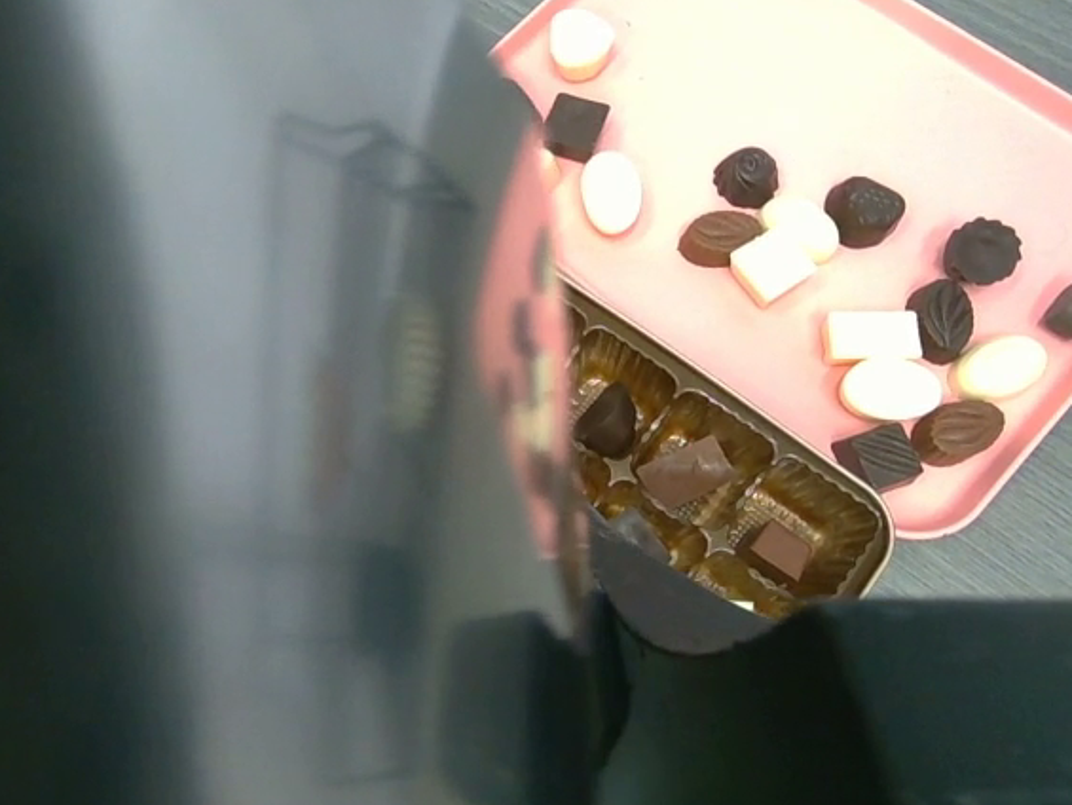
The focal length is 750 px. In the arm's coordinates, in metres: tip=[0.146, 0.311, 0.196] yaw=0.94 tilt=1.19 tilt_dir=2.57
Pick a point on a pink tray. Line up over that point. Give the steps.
Pink tray: at (782, 52)
Spot straight below the gripper: (515, 573)
Offset right in the picture ≈ 0.137 m
Offset up in the picture ≈ 0.255 m
Picture right, in the arm's axes = (cos(yaw), sin(yaw)) = (cos(0.94), sin(0.94)) = (0.590, 0.808)
Picture up, in the arm's axes = (-sin(yaw), cos(yaw)) = (-0.808, 0.590)
Move = offset right × picture right + offset up × picture up = 0.137 × (0.590, 0.808) + 0.255 × (-0.808, 0.590) = (-0.125, 0.261) m
Goal = tip + move = (0.146, 0.311) + (-0.125, 0.261) = (0.021, 0.572) m
Length of the move = √((-0.125)² + 0.261²) = 0.289 m
Lined up already (within 0.02 m)? 0.289 ≥ 0.02, so no
